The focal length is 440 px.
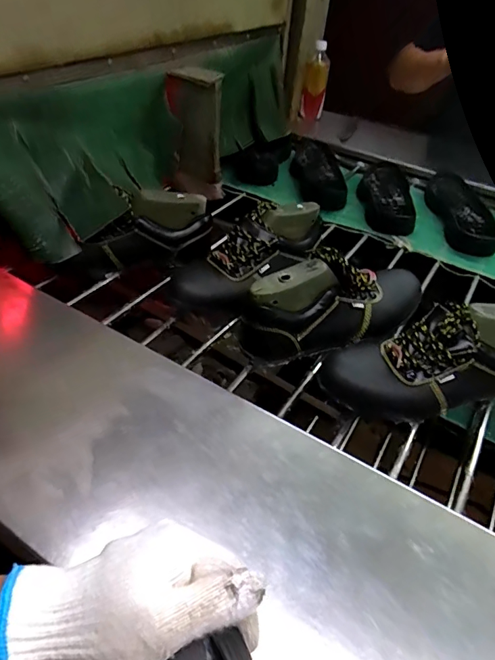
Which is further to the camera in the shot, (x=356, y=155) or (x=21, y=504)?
(x=356, y=155)

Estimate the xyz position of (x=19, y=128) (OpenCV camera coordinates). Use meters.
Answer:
(-0.309, -0.273, 0.602)

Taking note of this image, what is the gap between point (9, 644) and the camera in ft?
0.776

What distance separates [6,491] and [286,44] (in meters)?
1.129

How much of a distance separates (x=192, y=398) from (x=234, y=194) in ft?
1.829

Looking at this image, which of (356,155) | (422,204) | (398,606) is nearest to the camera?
(398,606)

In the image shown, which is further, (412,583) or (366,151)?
(366,151)

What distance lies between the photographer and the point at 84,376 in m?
0.501

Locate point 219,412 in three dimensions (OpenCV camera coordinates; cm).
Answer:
(-3.1, 9.1, 48.6)

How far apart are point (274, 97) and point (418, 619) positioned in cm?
114.6

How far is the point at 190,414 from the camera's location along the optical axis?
48.0 cm

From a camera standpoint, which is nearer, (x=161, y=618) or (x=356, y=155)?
(x=161, y=618)

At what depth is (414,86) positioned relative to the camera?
42.50 inches

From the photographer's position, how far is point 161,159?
0.799 metres

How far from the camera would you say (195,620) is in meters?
0.243

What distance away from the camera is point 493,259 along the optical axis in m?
0.829

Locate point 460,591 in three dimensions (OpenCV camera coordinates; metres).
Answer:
(0.180, 0.220, 0.374)

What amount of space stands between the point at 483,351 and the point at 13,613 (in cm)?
49.7

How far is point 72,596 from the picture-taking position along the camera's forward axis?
0.254 m

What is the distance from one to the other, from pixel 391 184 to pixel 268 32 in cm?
44.2

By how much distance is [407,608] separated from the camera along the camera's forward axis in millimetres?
359

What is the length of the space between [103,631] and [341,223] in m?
0.808

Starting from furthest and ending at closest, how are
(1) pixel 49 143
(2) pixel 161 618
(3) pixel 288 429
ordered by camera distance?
(1) pixel 49 143
(3) pixel 288 429
(2) pixel 161 618
